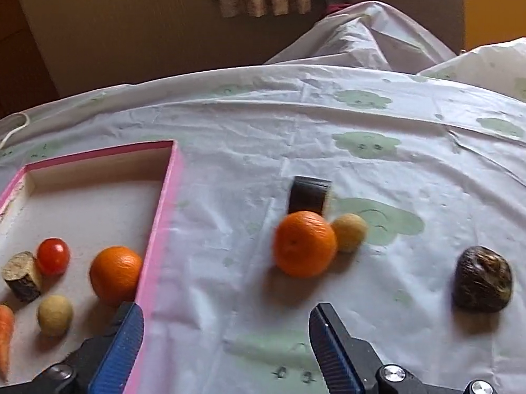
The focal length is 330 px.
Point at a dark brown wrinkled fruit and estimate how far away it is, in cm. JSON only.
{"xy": [481, 276], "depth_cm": 14.9}
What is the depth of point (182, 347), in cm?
18.2
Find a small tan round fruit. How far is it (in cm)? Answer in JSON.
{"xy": [349, 228], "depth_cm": 19.9}
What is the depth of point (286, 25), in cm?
98.1
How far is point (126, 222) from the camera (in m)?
0.264
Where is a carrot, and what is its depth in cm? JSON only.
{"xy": [0, 333], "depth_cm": 18.3}
